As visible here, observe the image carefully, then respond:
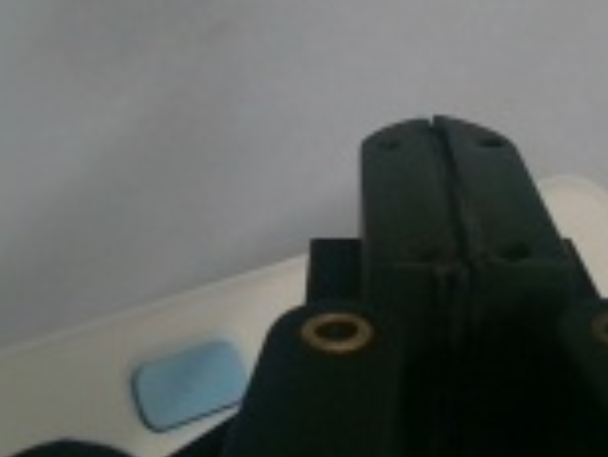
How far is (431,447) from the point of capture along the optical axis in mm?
83

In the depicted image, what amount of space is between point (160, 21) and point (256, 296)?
0.258ft

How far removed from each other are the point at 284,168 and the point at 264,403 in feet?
0.444

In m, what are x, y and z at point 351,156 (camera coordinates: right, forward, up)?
(0.011, 0.201, 0.017)

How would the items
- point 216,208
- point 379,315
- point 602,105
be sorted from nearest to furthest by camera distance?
point 379,315, point 216,208, point 602,105

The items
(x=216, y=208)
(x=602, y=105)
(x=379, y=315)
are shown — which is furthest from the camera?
(x=602, y=105)

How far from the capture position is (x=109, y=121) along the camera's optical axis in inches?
7.57

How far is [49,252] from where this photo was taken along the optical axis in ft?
0.600

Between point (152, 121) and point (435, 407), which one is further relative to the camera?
point (152, 121)

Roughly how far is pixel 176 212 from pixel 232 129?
0.92 inches

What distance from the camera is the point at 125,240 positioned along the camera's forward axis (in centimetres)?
18.6

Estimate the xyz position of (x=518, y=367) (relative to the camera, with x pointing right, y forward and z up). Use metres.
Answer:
(0.019, 0.078, -0.012)

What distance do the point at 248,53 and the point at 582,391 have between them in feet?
0.496

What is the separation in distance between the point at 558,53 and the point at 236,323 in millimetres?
118

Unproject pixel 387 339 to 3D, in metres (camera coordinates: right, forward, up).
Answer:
(0.007, 0.069, -0.009)

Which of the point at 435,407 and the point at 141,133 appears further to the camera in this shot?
the point at 141,133

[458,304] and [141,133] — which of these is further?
[141,133]

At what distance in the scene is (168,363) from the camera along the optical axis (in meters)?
0.150

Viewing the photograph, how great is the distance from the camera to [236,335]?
0.506 feet

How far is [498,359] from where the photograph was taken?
7.8cm

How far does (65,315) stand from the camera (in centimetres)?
18.0

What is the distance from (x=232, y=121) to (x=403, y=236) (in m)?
0.122

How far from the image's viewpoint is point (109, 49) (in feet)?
0.645
